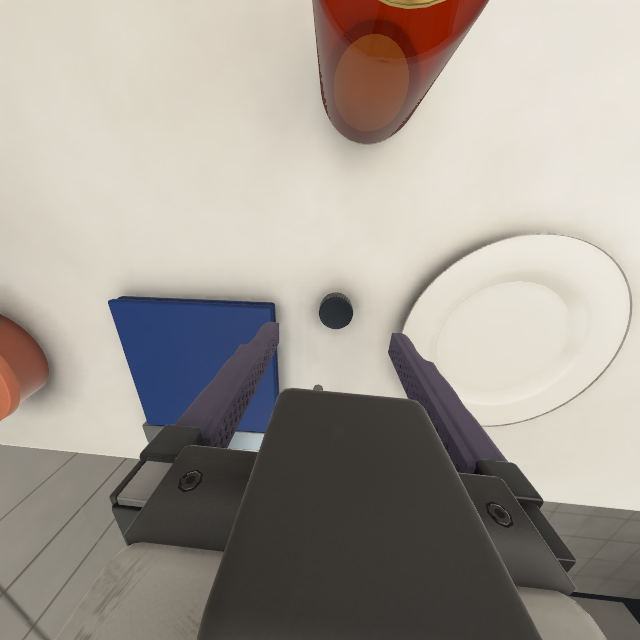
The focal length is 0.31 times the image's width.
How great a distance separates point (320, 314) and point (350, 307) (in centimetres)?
2.8

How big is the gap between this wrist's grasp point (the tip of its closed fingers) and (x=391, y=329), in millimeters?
90

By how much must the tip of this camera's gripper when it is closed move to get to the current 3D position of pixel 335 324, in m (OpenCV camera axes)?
(0.004, -0.009, 0.046)

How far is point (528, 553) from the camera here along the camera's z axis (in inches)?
1.69

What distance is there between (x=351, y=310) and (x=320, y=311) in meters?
0.028

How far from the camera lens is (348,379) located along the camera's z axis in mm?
257

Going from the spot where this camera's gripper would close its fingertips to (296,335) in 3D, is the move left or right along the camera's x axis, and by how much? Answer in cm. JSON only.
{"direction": "left", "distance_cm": 3.5}

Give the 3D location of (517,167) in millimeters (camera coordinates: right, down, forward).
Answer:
(153, -118, 177)

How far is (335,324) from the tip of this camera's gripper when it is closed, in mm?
47

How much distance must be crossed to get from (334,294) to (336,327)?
0.031 meters

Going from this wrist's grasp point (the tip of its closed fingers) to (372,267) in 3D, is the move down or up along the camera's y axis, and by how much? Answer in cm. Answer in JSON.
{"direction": "up", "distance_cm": 6.2}

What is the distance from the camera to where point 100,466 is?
635mm

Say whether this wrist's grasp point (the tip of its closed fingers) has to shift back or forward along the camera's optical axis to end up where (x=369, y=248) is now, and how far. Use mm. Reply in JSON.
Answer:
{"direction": "forward", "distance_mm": 37}

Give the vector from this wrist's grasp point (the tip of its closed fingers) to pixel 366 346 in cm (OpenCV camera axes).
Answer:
(3.9, 1.5, 7.3)

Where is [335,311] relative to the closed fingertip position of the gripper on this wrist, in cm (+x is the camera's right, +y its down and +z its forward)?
(0.4, -2.1, 4.2)

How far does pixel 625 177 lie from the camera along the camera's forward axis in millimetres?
175

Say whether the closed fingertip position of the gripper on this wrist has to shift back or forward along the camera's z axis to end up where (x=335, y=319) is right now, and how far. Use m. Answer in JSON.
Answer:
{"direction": "forward", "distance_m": 0.044}

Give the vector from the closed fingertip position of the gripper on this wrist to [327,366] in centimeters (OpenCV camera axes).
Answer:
(-0.2, 3.8, 8.5)

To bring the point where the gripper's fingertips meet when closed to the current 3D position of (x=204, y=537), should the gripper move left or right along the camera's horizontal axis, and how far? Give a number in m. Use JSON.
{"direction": "left", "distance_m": 0.032}

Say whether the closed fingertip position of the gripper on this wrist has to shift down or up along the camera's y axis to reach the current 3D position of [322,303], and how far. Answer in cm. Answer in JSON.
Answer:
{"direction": "up", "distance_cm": 2.8}
